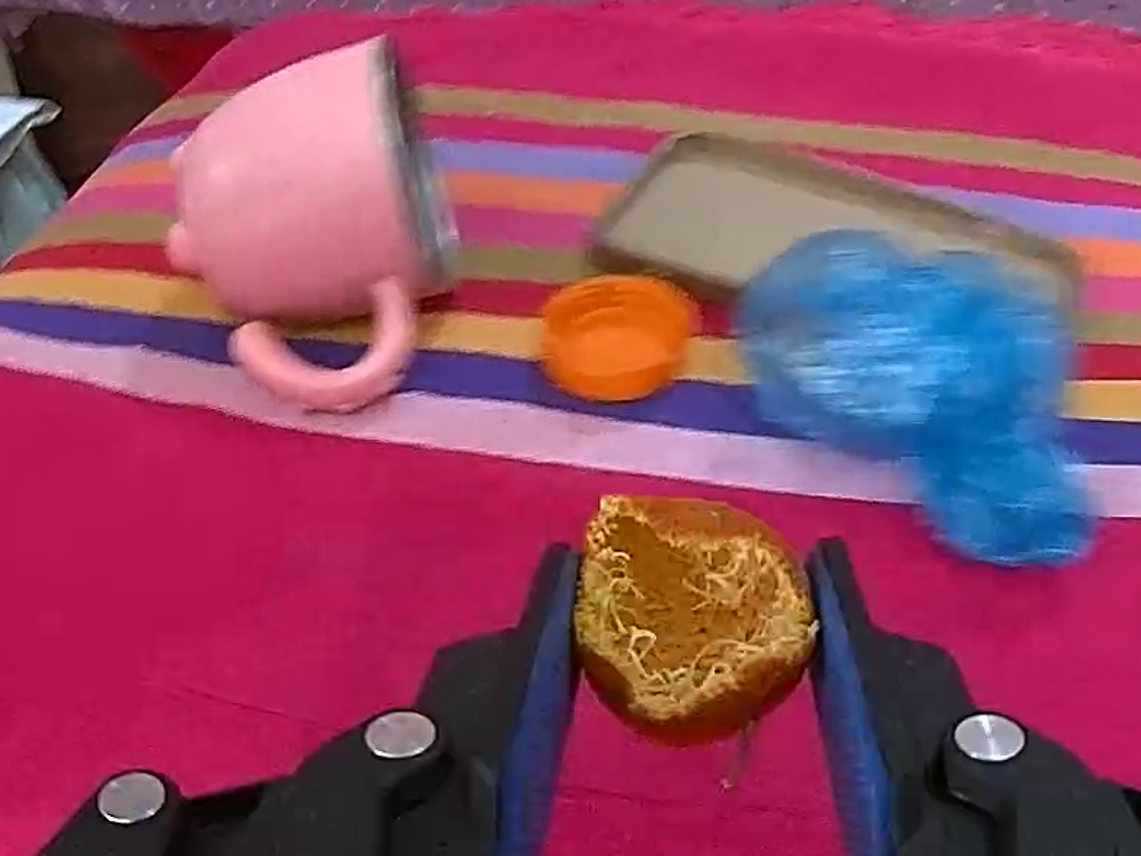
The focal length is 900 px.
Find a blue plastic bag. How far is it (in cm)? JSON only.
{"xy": [881, 351], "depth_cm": 18.9}
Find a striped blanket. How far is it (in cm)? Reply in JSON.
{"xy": [80, 555], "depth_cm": 18.1}
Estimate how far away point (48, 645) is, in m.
0.160
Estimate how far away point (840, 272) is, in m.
0.200
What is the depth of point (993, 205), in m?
0.305
